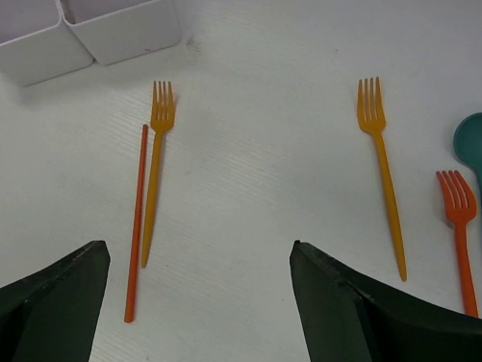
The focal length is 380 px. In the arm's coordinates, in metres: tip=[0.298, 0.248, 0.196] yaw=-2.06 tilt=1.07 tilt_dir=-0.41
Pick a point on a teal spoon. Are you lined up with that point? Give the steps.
Teal spoon: at (481, 141)
Where the gripper would land if it went straight down: (231, 265)
Offset right in the picture ≈ 0.212 m
Offset up in the picture ≈ 0.102 m
Picture right, in the arm's axes = (cos(yaw), sin(yaw)) = (cos(-2.06), sin(-2.06)) = (-0.470, -0.883)
Picture up, in the arm's axes = (-sin(yaw), cos(yaw)) = (0.883, -0.470)
Move = offset right × picture right + offset up × picture up = 0.212 × (-0.470, -0.883) + 0.102 × (0.883, -0.470) = (-0.010, -0.235) m
Target = tip + move = (0.298, 0.248) + (-0.010, -0.235) = (0.288, 0.013) m
Length of the move = √((-0.010)² + (-0.235)²) = 0.235 m
Lined up (within 0.02 m)? 0.235 ≥ 0.02, so no
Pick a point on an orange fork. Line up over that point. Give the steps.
Orange fork: at (155, 174)
Where the gripper would land if it went straight down: (231, 265)
Offset right in the picture ≈ -0.070 m
Offset up in the picture ≈ 0.084 m
Picture right, in the arm's axes = (cos(yaw), sin(yaw)) = (cos(-2.06), sin(-2.06)) = (-0.470, -0.883)
Picture up, in the arm's axes = (-sin(yaw), cos(yaw)) = (0.883, -0.470)
Move = offset right × picture right + offset up × picture up = -0.070 × (-0.470, -0.883) + 0.084 × (0.883, -0.470) = (0.107, 0.022) m
Target = tip + move = (0.298, 0.248) + (0.107, 0.022) = (0.405, 0.270) m
Length of the move = √(0.107² + 0.022²) = 0.109 m
Lined up before the move (within 0.02 m)? 0.109 ≥ 0.02, so no
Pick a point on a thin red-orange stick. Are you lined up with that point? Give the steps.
Thin red-orange stick: at (136, 227)
Where the gripper would land if it went straight down: (231, 265)
Offset right in the picture ≈ -0.088 m
Offset up in the picture ≈ 0.035 m
Picture right, in the arm's axes = (cos(yaw), sin(yaw)) = (cos(-2.06), sin(-2.06)) = (-0.470, -0.883)
Picture up, in the arm's axes = (-sin(yaw), cos(yaw)) = (0.883, -0.470)
Move = offset right × picture right + offset up × picture up = -0.088 × (-0.470, -0.883) + 0.035 × (0.883, -0.470) = (0.072, 0.061) m
Target = tip + move = (0.298, 0.248) + (0.072, 0.061) = (0.370, 0.309) m
Length of the move = √(0.072² + 0.061²) = 0.094 m
Lined up (within 0.02 m)? 0.094 ≥ 0.02, so no
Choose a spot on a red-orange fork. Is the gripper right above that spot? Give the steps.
Red-orange fork: at (460, 238)
Where the gripper would land if it went straight down: (231, 265)
Offset right in the picture ≈ 0.188 m
Offset up in the picture ≈ 0.021 m
Picture right, in the arm's axes = (cos(yaw), sin(yaw)) = (cos(-2.06), sin(-2.06)) = (-0.470, -0.883)
Picture up, in the arm's axes = (-sin(yaw), cos(yaw)) = (0.883, -0.470)
Move = offset right × picture right + offset up × picture up = 0.188 × (-0.470, -0.883) + 0.021 × (0.883, -0.470) = (-0.070, -0.176) m
Target = tip + move = (0.298, 0.248) + (-0.070, -0.176) = (0.228, 0.072) m
Length of the move = √((-0.070)² + (-0.176)²) = 0.189 m
Lined up (within 0.02 m)? 0.189 ≥ 0.02, so no
